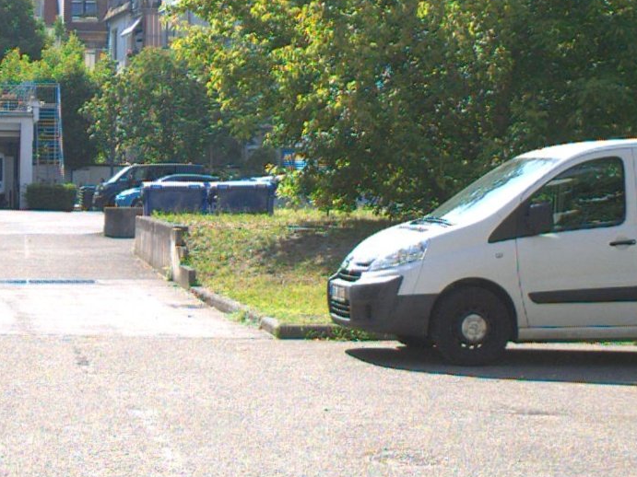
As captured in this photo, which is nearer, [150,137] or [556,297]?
[556,297]

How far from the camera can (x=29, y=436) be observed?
829cm

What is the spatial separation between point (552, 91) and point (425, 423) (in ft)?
41.7

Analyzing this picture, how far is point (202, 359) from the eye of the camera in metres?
12.5

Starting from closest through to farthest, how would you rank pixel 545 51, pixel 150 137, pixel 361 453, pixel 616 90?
pixel 361 453 < pixel 616 90 < pixel 545 51 < pixel 150 137

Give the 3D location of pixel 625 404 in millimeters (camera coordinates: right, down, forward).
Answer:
(2057, 1065, 10557)

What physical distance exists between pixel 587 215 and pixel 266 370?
4099mm

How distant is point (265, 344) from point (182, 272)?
818 cm

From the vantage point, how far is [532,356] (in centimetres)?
1364

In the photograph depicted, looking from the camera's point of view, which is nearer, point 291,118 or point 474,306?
point 474,306

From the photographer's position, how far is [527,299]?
42.9 ft

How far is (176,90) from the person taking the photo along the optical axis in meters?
69.7

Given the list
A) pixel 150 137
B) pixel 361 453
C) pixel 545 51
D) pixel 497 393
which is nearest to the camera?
pixel 361 453

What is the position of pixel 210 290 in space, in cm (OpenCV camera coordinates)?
(-141, 66, 1960)

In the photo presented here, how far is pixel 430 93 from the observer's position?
23.6 metres

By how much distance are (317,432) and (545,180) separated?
194 inches

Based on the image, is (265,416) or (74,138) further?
(74,138)

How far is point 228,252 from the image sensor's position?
2180cm

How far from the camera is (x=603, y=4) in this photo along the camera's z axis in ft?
75.7

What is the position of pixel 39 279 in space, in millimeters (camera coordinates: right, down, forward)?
(-4191, 609, 22176)

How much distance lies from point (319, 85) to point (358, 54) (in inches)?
26.7

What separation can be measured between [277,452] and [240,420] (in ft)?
3.56

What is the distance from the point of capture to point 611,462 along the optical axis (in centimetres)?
822
